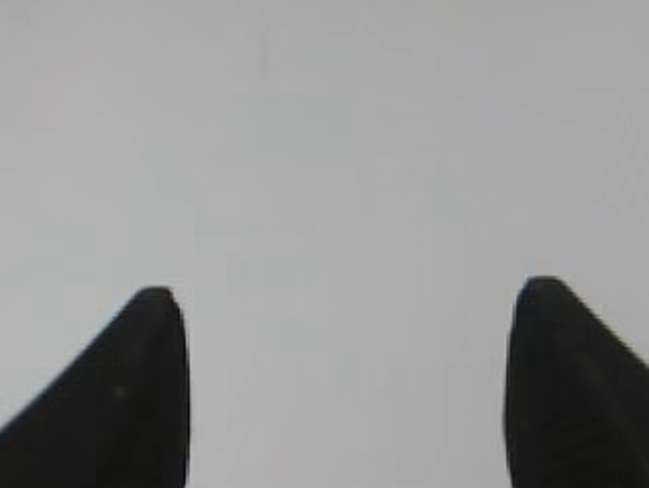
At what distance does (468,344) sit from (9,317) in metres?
0.170

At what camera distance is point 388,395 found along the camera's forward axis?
0.357 metres

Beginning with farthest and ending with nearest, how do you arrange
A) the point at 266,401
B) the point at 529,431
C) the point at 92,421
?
the point at 266,401, the point at 529,431, the point at 92,421

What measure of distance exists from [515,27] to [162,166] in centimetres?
17.1

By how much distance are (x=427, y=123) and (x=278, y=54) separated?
7.8cm

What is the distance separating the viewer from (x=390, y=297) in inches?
14.84

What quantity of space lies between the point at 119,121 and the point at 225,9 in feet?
0.257

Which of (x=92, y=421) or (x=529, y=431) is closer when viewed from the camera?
(x=92, y=421)

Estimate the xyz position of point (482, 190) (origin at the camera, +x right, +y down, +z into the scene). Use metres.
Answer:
(0.064, -0.021, 0.401)

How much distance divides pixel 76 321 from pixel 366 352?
108 mm

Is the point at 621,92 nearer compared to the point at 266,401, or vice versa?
the point at 266,401

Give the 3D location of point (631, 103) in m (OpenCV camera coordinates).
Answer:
(0.131, -0.060, 0.421)

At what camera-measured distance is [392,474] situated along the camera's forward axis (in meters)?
0.342

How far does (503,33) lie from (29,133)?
21.3cm

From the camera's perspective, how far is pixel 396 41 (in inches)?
17.62

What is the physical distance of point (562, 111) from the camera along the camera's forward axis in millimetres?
420

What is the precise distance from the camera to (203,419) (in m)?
0.356

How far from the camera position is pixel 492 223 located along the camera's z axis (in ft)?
1.286

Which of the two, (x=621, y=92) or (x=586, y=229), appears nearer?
(x=586, y=229)

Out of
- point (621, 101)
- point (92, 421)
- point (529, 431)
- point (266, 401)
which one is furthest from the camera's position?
point (621, 101)

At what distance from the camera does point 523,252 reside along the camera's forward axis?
0.384 metres

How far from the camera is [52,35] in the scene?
1.515 feet

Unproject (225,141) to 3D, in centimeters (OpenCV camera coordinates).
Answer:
(-4.2, -4.3, 42.2)
